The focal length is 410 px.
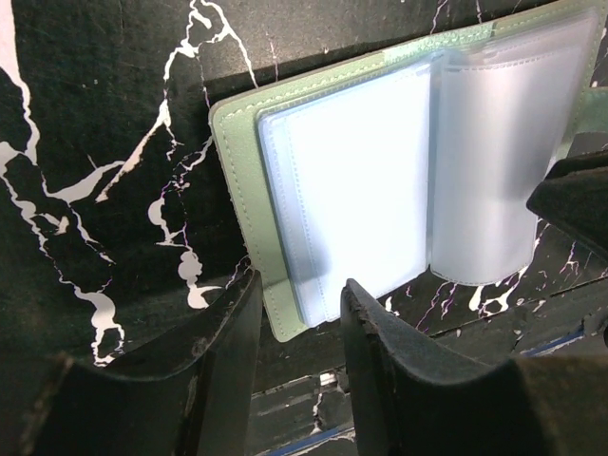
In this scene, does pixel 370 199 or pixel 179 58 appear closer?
pixel 179 58

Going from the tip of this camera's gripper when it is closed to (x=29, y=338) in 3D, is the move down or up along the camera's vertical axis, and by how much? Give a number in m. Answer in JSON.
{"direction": "down", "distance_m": 0.019}

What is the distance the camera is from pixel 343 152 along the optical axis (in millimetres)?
139

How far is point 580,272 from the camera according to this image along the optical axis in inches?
11.11

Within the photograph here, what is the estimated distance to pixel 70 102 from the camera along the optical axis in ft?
0.348

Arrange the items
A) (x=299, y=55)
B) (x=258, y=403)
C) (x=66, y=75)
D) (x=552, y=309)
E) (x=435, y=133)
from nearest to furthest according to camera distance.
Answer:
(x=66, y=75)
(x=299, y=55)
(x=435, y=133)
(x=258, y=403)
(x=552, y=309)

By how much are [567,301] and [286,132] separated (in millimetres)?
281

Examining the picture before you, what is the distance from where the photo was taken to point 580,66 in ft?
0.511

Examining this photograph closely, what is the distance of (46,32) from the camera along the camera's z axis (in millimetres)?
96

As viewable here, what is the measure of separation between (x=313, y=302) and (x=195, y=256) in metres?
0.052

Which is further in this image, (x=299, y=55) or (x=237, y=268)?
(x=237, y=268)

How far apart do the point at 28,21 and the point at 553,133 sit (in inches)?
7.01

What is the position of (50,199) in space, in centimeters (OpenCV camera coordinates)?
(-7.3, -0.8, 11.7)

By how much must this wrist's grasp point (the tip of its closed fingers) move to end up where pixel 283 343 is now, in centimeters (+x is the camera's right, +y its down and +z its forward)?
(-0.8, 3.6, 4.6)

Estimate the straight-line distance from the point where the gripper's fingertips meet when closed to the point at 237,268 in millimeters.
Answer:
26

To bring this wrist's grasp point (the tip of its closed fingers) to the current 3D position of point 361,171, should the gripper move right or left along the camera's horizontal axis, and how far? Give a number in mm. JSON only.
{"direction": "right", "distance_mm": 22}

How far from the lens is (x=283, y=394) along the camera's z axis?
0.731ft

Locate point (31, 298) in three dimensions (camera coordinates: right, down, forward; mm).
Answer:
(-88, 23, 131)

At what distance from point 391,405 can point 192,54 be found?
9.9cm

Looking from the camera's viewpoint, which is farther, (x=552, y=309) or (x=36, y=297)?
(x=552, y=309)

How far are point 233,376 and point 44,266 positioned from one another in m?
0.077

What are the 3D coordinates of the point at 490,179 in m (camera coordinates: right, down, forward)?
(0.074, -0.019, 0.161)

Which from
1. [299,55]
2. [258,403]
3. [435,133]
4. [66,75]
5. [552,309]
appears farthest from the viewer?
[552,309]

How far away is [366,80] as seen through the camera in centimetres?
13.0

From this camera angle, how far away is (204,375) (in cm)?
6.7

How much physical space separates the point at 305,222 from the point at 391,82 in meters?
0.055

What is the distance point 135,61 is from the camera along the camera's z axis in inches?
4.20
